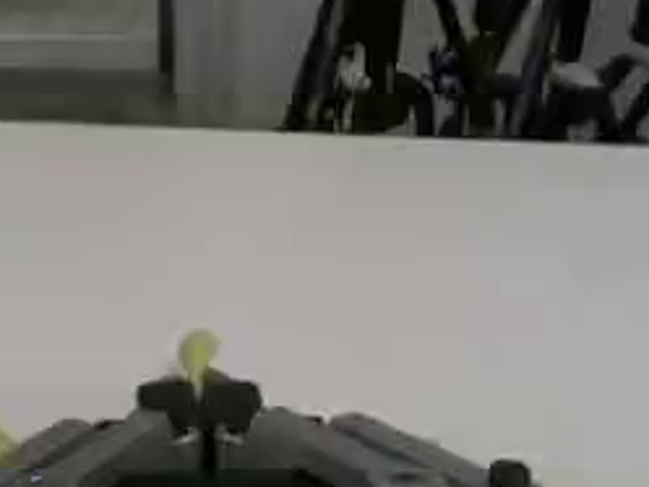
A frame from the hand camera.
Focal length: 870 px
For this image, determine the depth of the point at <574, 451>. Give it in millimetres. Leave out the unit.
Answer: 323
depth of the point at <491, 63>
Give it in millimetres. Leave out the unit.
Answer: 1166
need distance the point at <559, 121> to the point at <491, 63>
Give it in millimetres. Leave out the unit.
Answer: 129
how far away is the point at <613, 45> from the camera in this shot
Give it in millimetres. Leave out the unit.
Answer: 1292
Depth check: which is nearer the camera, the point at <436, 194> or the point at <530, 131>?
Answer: point at <436, 194>
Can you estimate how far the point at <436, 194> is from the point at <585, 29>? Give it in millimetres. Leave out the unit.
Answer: 792
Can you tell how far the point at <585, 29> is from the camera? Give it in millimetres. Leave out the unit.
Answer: 1208
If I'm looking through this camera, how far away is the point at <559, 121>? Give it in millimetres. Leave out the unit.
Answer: 1217
